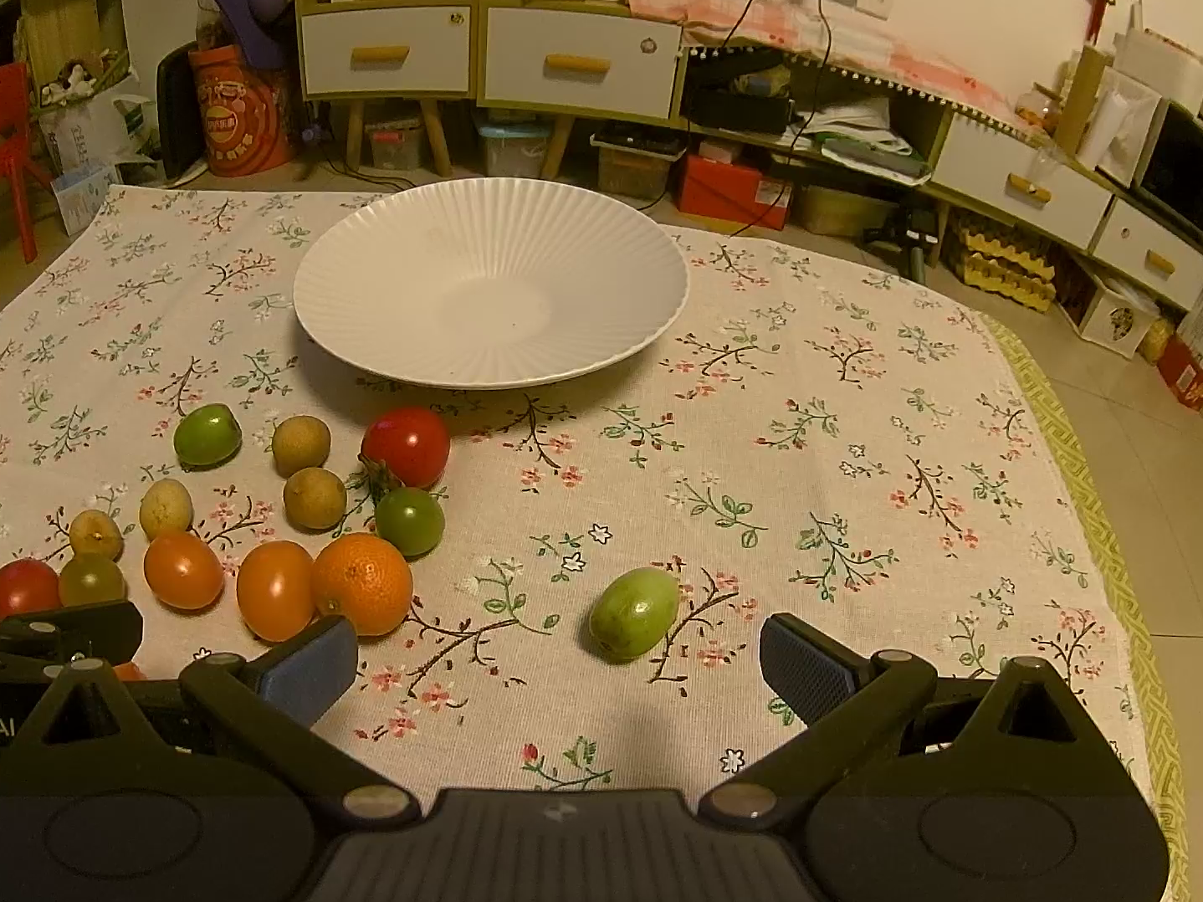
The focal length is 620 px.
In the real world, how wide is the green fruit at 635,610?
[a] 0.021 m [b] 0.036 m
[b]
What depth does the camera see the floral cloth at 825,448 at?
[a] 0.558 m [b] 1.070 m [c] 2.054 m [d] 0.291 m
[d]
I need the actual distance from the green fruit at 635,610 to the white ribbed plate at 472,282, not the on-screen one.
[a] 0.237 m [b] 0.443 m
[a]
